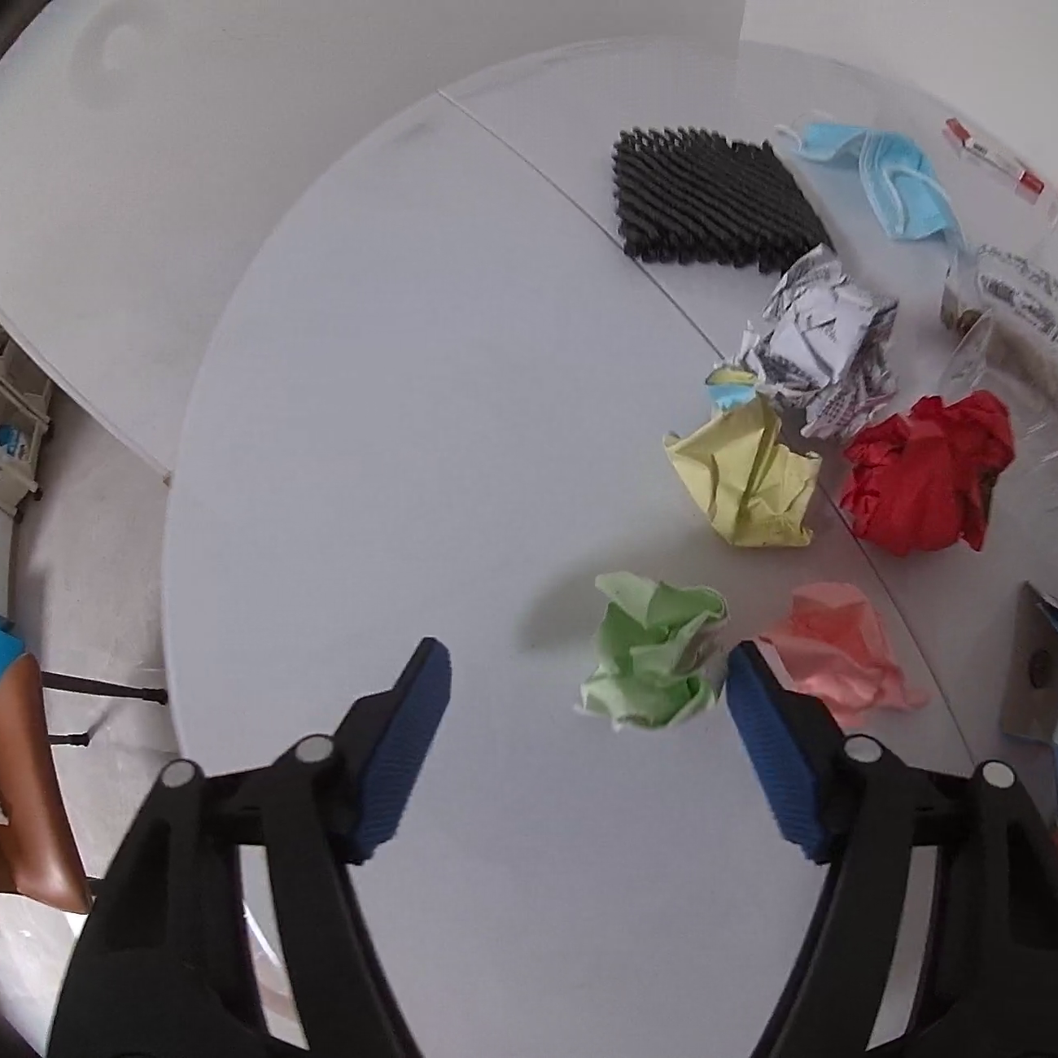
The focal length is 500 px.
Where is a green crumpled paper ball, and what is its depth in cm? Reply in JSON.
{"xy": [656, 651], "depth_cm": 11.7}
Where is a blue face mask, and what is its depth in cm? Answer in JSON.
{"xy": [892, 175], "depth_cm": 21.0}
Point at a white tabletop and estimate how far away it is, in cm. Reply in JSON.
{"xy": [400, 455], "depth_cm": 16.5}
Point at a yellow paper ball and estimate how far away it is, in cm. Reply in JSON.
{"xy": [749, 481], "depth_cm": 14.1}
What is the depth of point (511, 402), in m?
0.172
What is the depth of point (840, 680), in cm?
11.6
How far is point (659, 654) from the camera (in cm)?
11.7
